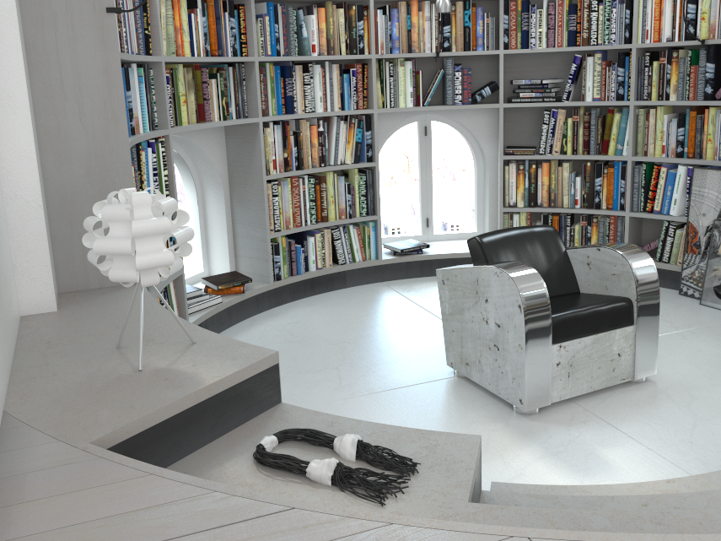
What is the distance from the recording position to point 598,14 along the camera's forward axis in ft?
16.6

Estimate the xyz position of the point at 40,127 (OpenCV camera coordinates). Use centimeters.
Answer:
(-127, -57, 296)

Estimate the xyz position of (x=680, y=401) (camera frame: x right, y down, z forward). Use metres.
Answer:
(1.48, 0.61, 3.47)

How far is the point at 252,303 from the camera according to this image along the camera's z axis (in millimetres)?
4937

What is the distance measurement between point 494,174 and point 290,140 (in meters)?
1.74

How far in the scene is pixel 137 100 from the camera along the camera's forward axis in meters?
3.72

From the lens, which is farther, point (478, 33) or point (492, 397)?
point (478, 33)

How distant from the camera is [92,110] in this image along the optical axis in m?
3.00

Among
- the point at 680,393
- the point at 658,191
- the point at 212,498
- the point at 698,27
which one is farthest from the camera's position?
the point at 658,191

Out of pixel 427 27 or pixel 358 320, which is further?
pixel 427 27

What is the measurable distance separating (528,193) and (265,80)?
2.11 meters

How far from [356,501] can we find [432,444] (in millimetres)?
344

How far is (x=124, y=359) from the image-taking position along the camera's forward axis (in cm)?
236

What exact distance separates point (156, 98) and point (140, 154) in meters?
0.48

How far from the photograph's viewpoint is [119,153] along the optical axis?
3.08 meters

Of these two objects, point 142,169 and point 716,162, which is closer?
point 142,169

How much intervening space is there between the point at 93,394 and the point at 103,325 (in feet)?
2.07

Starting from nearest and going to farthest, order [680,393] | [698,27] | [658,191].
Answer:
[680,393] < [698,27] < [658,191]

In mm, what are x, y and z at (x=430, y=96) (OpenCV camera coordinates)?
(511, -1269, 5412)

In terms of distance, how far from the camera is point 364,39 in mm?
5193

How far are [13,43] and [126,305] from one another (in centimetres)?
103

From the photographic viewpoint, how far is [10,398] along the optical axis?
210 centimetres

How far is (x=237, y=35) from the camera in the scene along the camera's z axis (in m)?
4.64
